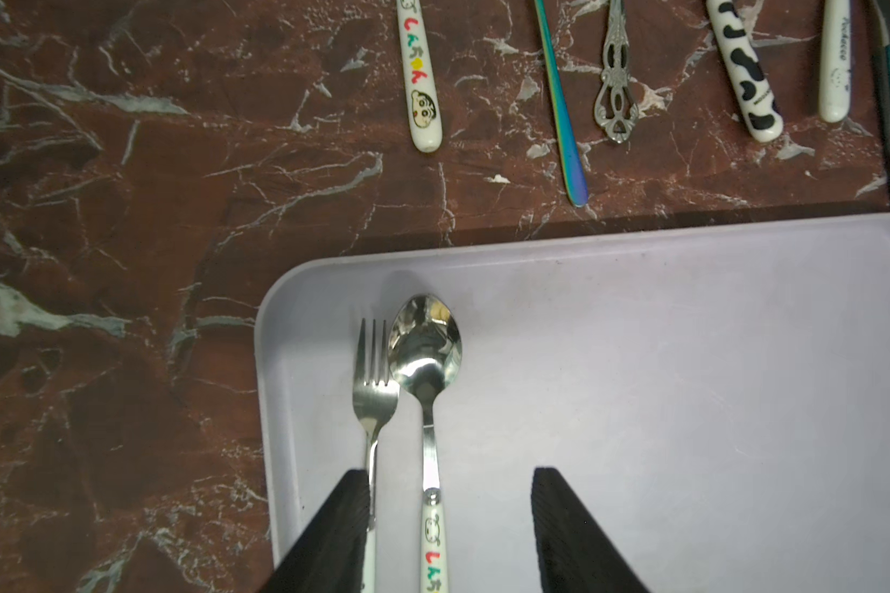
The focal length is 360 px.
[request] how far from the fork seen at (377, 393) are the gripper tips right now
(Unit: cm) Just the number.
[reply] 9.9
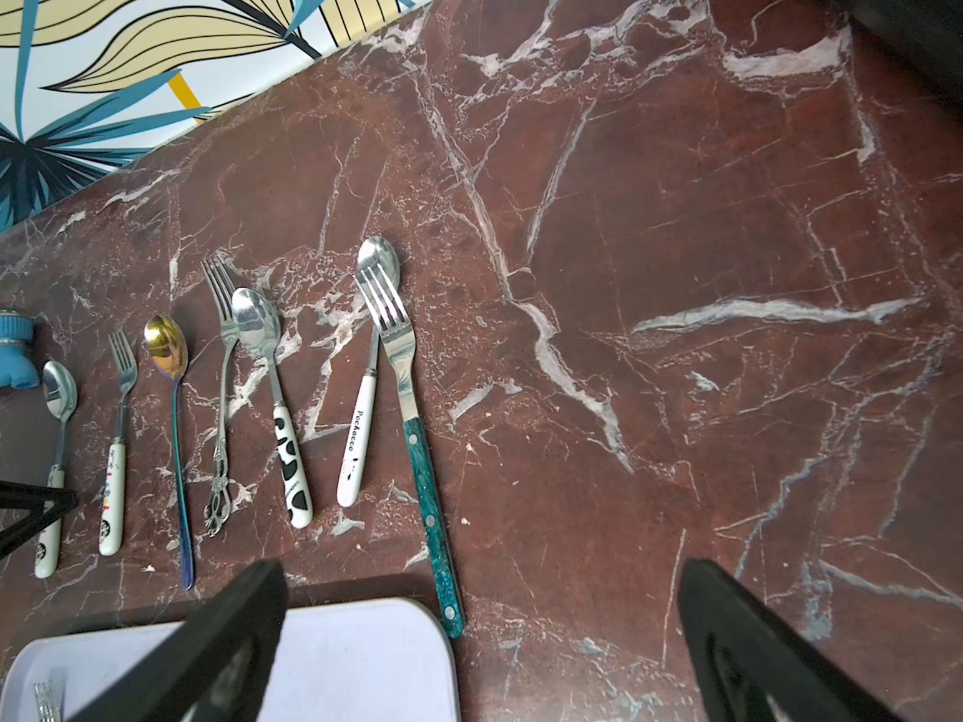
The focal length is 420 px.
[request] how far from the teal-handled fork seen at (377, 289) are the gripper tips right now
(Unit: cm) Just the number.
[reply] 23.0
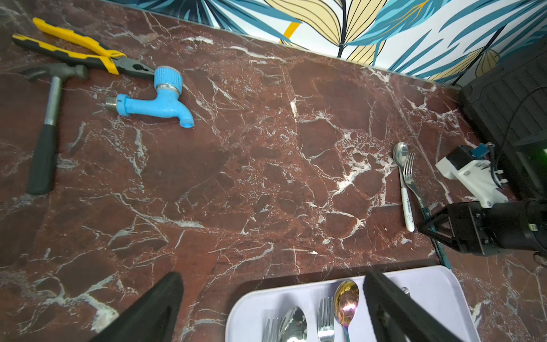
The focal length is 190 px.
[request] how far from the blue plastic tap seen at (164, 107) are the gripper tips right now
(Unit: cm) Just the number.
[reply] 27.2
